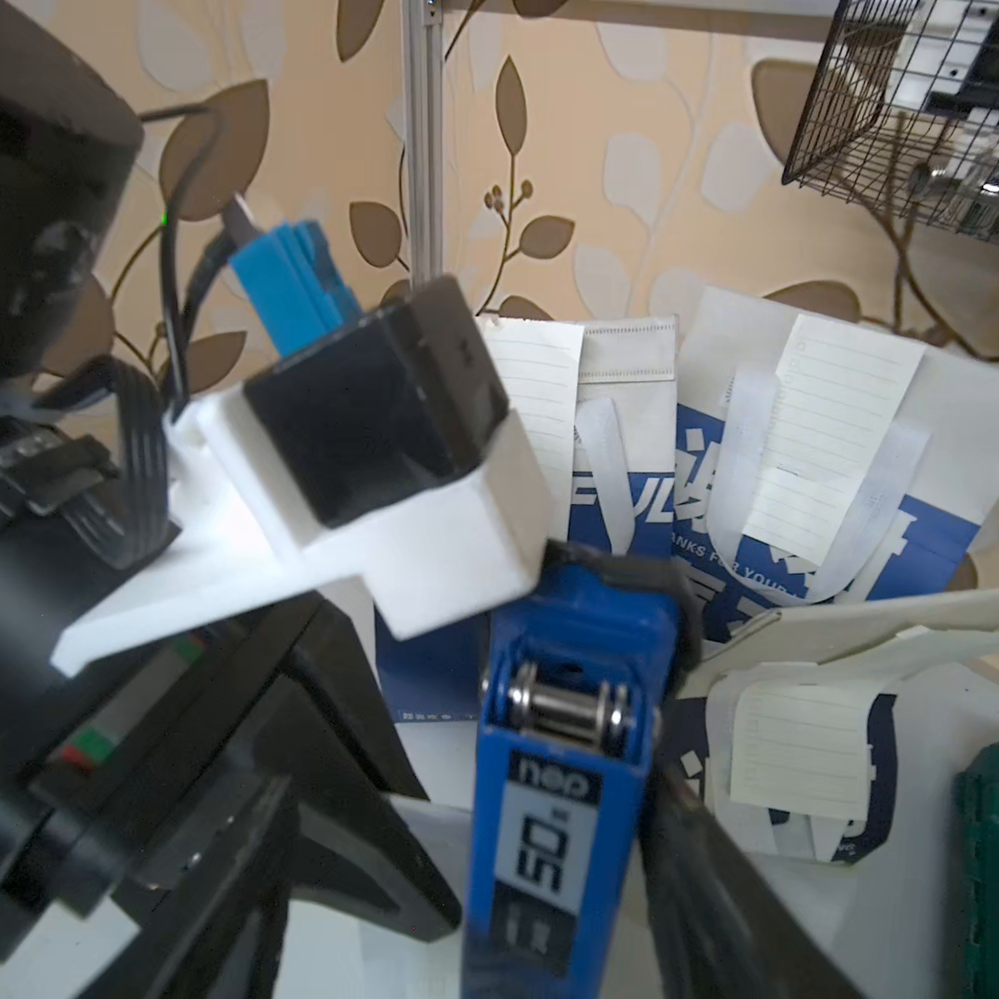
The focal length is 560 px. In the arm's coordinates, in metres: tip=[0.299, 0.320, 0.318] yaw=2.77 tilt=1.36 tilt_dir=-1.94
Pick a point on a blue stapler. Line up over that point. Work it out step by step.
Blue stapler: at (560, 804)
Where the gripper would land: (460, 808)
Offset right in the picture ≈ 0.016 m
Offset up in the picture ≈ -0.002 m
Picture right, in the arm's axes = (cos(yaw), sin(yaw)) = (cos(2.77), sin(2.77)) = (-0.932, 0.363)
Picture up, in the arm's axes = (-sin(yaw), cos(yaw)) = (-0.363, -0.932)
Move = offset right × picture right + offset up × picture up = 0.016 × (-0.932, 0.363) + (-0.002) × (-0.363, -0.932) = (-0.014, 0.008) m
Goal = tip + move = (0.299, 0.320) + (-0.014, 0.008) = (0.285, 0.328) m
Length of the move = √((-0.014)² + 0.008²) = 0.016 m
Lined up to begin with (within 0.02 m)? 0.016 < 0.02, so yes
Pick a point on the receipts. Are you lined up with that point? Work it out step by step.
Receipts: at (831, 431)
Where the gripper would land: (460, 808)
Offset right in the picture ≈ 0.236 m
Offset up in the picture ≈ 0.262 m
Picture right, in the arm's axes = (cos(yaw), sin(yaw)) = (cos(2.77), sin(2.77)) = (-0.932, 0.363)
Picture up, in the arm's axes = (-sin(yaw), cos(yaw)) = (-0.363, -0.932)
Move = offset right × picture right + offset up × picture up = 0.236 × (-0.932, 0.363) + 0.262 × (-0.363, -0.932) = (-0.315, -0.159) m
Goal = tip + move = (0.299, 0.320) + (-0.315, -0.159) = (-0.016, 0.161) m
Length of the move = √((-0.315)² + (-0.159)²) = 0.353 m
Lined up (within 0.02 m)? 0.353 ≥ 0.02, so no
